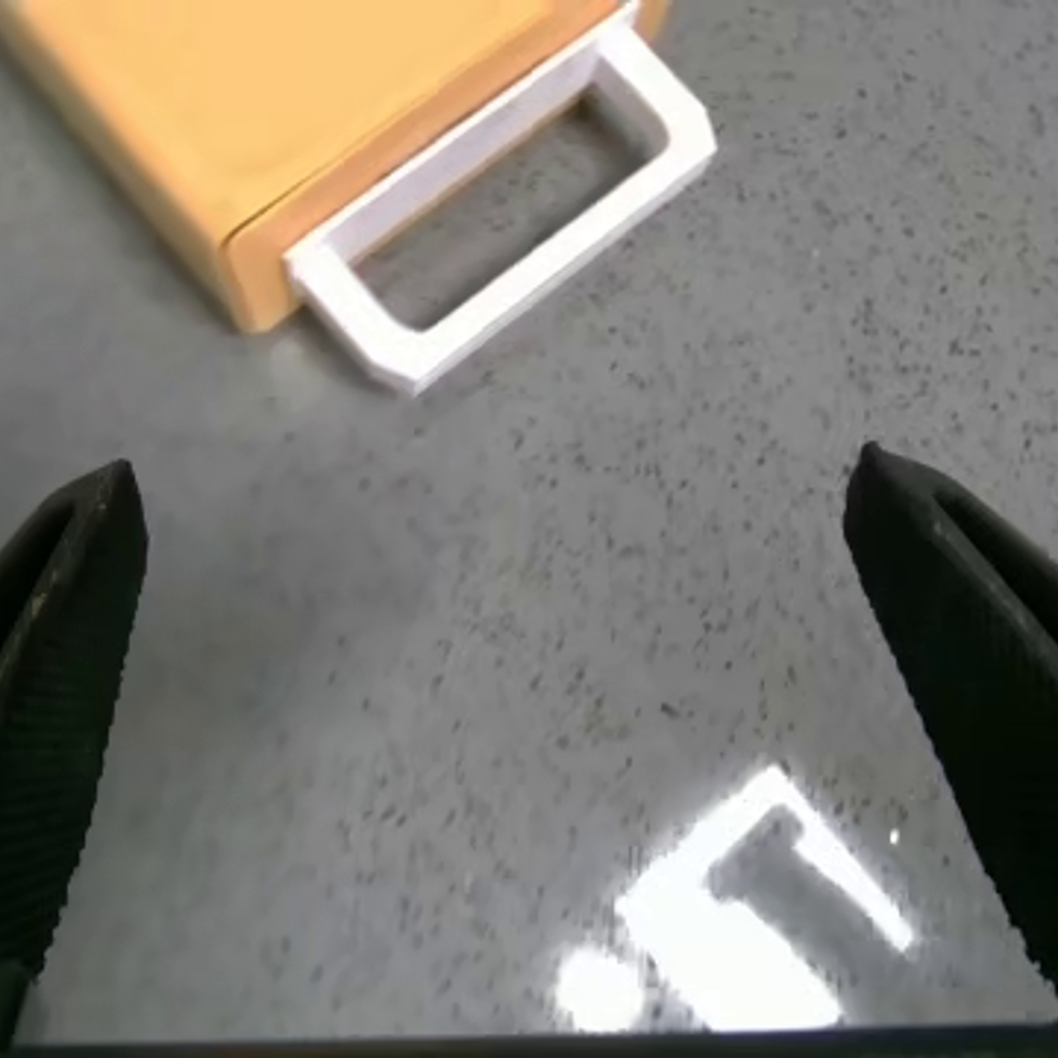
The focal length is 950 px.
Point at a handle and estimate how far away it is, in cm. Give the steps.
Position in the image: (609, 69)
Endpoints: (336, 334), (674, 80)
Apparent size = sqrt((674 - 336)**2 + (334 - 80)**2) = 423 px
Physical size ~ 14.7 cm
Depth = focal length * physical size / apparent size = 950 * 14.7 / 423 = 33.0 cm
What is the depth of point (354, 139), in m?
0.277
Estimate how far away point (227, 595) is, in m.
0.329
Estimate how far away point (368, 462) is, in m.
0.339
